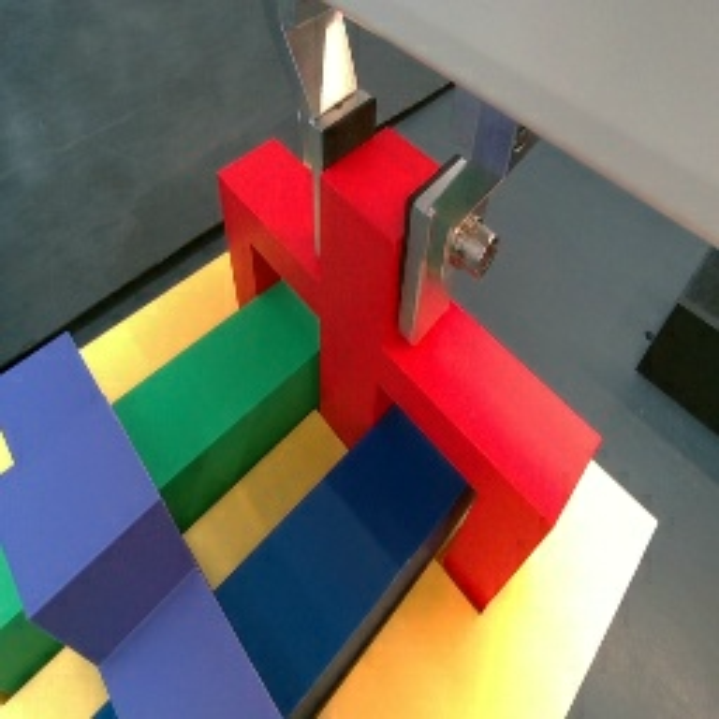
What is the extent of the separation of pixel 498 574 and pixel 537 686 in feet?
0.12

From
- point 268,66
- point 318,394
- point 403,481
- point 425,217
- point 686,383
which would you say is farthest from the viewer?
point 268,66

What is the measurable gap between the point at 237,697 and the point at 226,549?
0.07m

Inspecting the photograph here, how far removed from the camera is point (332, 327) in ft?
0.53

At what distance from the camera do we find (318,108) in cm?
12.5

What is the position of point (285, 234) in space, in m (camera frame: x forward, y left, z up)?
(0.166, 0.025, 0.036)

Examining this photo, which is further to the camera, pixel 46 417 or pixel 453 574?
pixel 453 574

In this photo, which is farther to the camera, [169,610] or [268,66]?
[268,66]

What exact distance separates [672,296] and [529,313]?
0.386 ft

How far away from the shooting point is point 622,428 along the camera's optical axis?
273 mm

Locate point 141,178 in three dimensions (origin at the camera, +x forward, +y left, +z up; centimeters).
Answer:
(30.9, 14.8, 9.8)

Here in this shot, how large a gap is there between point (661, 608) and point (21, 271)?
1.287 feet

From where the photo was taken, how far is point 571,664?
0.515 feet

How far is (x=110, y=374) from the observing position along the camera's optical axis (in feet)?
0.69

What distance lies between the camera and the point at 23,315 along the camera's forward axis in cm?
27.4

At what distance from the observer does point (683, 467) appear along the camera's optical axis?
0.26 metres

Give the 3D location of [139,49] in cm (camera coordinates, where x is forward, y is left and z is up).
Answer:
(30.7, 14.9, 16.6)

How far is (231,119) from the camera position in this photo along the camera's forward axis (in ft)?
1.13

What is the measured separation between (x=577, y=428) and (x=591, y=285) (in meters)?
0.24

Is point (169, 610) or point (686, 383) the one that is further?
point (686, 383)

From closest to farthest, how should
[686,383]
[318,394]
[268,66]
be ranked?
[318,394], [686,383], [268,66]

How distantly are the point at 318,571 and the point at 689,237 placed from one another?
397 millimetres

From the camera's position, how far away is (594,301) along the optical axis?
0.33m
